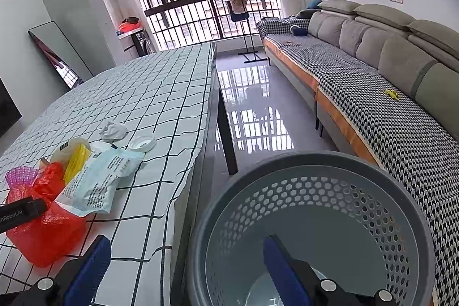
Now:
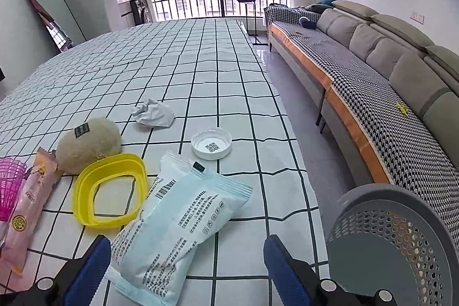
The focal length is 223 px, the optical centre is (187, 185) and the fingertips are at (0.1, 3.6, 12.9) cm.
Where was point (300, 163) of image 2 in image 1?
[198, 145]
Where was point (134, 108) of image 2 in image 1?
[101, 129]
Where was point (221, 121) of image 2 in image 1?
[157, 128]
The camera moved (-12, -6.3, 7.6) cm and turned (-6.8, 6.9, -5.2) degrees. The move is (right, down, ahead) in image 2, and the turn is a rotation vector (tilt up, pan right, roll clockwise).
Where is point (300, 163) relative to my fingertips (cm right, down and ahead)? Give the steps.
Same point in image 1: (198, 145)
Lens distortion: too large to triangulate
Depth by eye ≈ 19.2 cm
Right of the camera ≈ 10.7 cm
Down from the camera ≈ -2.1 cm
Offset = (right, down, depth) − fingertips = (10.7, -2.1, 19.2) − (0.1, 3.6, 12.9) = (10.6, -5.7, 6.3) cm
Is that point where the fingertips would close? no
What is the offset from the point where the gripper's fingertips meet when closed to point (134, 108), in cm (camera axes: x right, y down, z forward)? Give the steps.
Same point in image 1: (101, 129)
Lens distortion: too large to triangulate
Depth by eye ≈ 25.7 cm
Right of the camera ≈ -6.5 cm
Down from the camera ≈ -9.4 cm
Offset = (right, down, depth) − fingertips = (-6.5, -9.4, 25.7) − (0.1, 3.6, 12.9) = (-6.6, -13.0, 12.8) cm
Is that point where the fingertips would close? no
